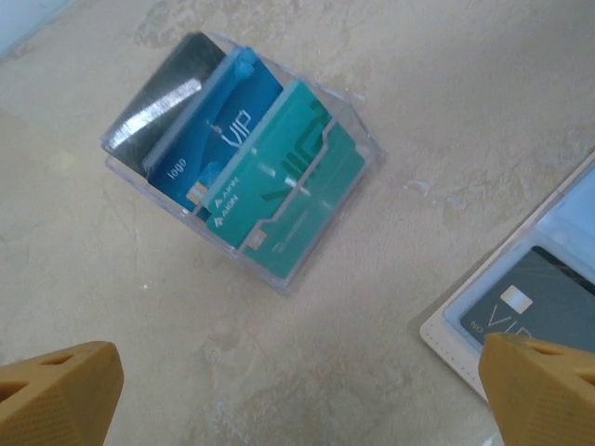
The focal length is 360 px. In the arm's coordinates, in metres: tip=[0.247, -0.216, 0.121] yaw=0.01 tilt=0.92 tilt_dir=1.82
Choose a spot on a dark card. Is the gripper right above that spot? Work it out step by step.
Dark card: at (544, 297)
Going straight down, the gripper lands at: (357, 369)
Gap right in the image: about 0.089 m
Gap up in the image: about 0.029 m
Image right, in the arm's axes = (cos(yaw), sin(yaw)) = (cos(0.01), sin(0.01)) = (1.000, 0.010)
Image up, in the arm's axes = (-sin(yaw), cos(yaw)) = (-0.010, 1.000)
Move = gap right * image right + gap up * image up = 0.089 * (1.000, 0.010) + 0.029 * (-0.010, 1.000) = (0.089, 0.030) m
New position = tip + move = (0.247, -0.216) + (0.089, 0.030) = (0.336, -0.186) m
Distance to move = sqrt(0.089^2 + 0.030^2) = 0.094 m
Lined up (within 0.02 m)? 0.094 >= 0.02, so no
